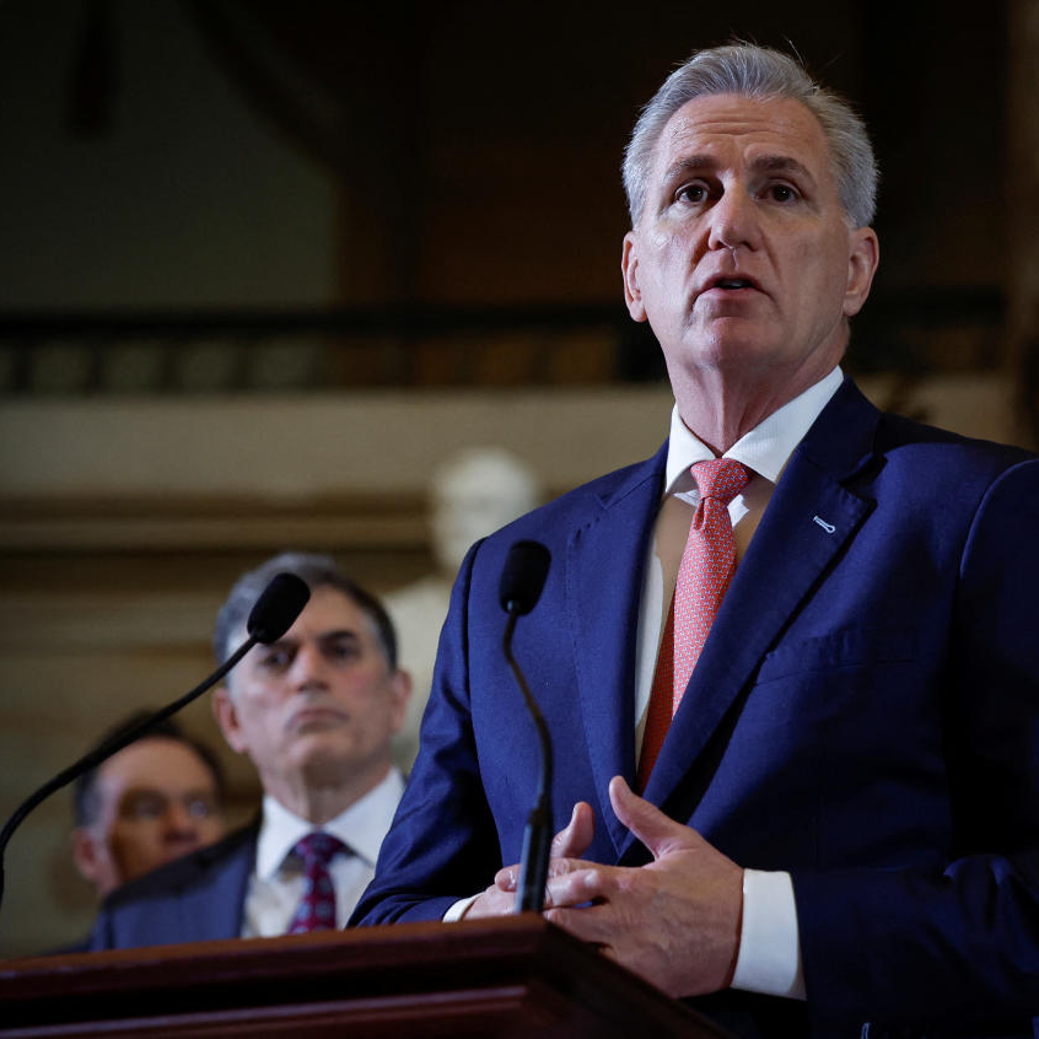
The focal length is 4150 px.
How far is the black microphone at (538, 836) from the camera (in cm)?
251.8
